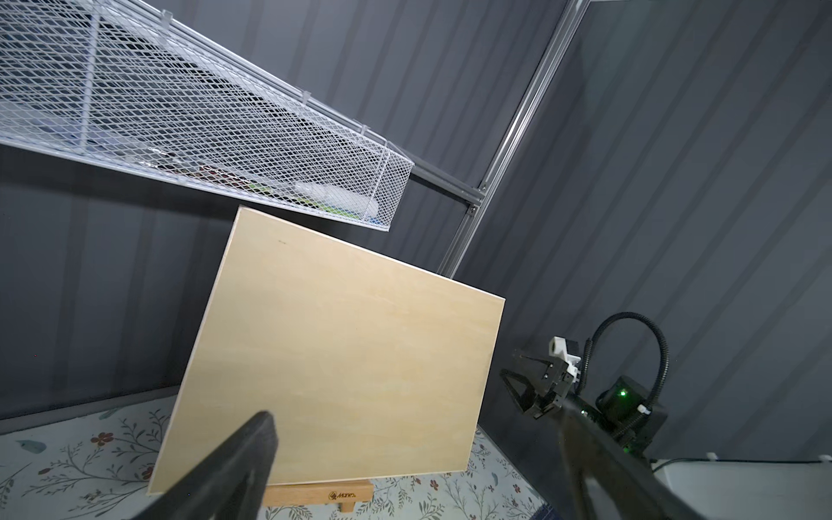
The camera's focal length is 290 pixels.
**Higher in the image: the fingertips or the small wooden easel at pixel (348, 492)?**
In the image, the fingertips appear higher than the small wooden easel at pixel (348, 492).

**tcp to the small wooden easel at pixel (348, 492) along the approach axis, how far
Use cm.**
Still 15.6 centimeters.

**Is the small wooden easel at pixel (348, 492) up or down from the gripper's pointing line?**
Shift down.

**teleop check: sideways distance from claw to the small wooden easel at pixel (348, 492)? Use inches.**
Looks like 3.6 inches left.

